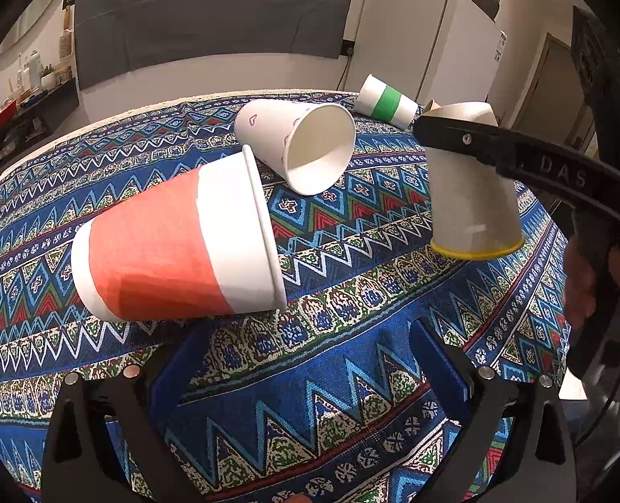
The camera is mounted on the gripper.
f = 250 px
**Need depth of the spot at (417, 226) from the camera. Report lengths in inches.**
The camera is 7.6 in from the spot at (417, 226).

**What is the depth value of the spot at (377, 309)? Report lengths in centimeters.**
Maybe 14.0 cm.

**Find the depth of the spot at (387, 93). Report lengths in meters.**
Somewhere near 0.309 m.

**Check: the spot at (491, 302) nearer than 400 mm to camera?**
Yes

